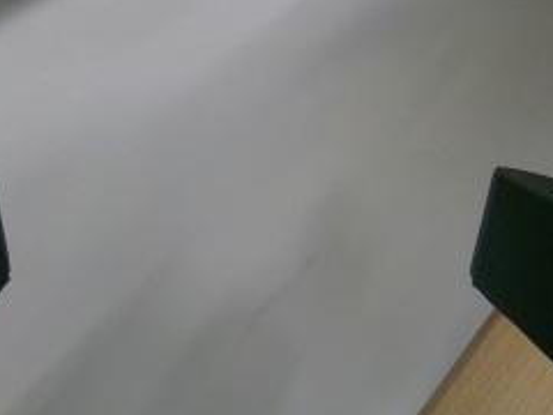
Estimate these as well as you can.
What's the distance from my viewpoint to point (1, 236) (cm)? approximately 8.9 centimeters
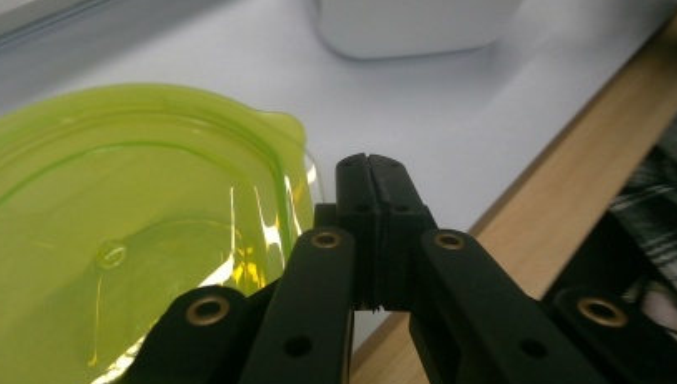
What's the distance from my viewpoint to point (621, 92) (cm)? approximately 22.2 centimeters
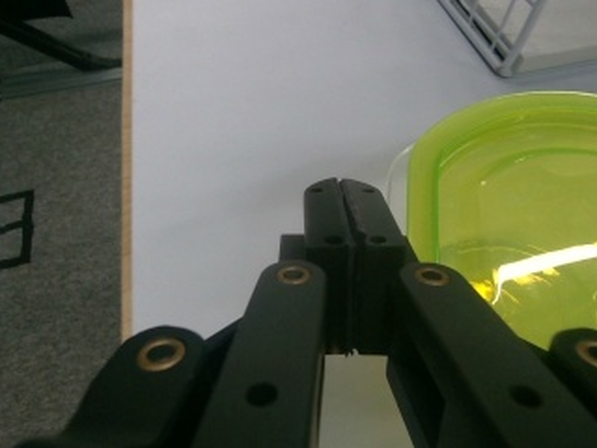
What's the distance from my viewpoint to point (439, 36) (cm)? approximately 22.7 centimeters
